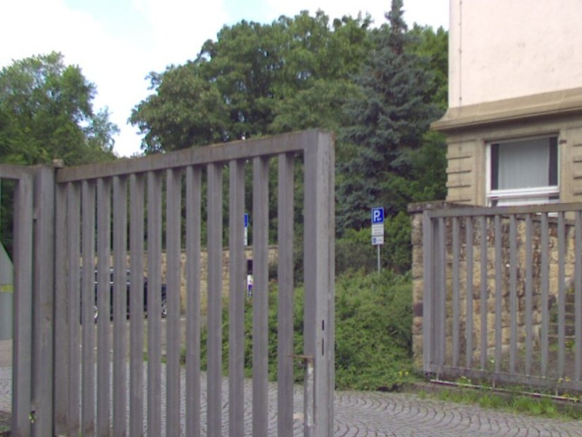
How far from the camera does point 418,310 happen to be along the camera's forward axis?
37.9 ft

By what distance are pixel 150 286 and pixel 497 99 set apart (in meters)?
13.5

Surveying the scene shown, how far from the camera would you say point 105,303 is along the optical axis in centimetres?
505

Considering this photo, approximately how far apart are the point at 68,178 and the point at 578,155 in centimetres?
1247

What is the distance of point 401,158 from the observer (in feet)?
78.5

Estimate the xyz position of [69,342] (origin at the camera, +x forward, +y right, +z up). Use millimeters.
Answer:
(5297, -1664, -905)

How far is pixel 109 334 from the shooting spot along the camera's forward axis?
5063mm

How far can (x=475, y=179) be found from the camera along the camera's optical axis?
16.6 m

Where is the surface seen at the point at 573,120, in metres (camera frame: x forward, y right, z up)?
(15.17, 6.00, 2.02)

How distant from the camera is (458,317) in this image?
381 inches

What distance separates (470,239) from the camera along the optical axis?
897cm

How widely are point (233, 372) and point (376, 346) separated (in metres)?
2.42

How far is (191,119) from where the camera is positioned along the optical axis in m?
47.8

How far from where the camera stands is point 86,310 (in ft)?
16.8

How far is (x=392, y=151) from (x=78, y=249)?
784 inches

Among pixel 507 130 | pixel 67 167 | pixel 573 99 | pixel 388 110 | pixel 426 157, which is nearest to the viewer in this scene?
pixel 67 167

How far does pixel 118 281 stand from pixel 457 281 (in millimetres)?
5947

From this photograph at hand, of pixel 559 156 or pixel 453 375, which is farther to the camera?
pixel 559 156

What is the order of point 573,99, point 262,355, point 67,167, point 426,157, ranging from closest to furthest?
1. point 67,167
2. point 262,355
3. point 573,99
4. point 426,157

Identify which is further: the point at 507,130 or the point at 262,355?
the point at 507,130

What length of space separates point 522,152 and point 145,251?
43.9ft

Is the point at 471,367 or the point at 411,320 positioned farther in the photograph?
the point at 411,320

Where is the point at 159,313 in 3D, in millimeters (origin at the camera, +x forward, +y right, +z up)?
(4634, -865, -604)
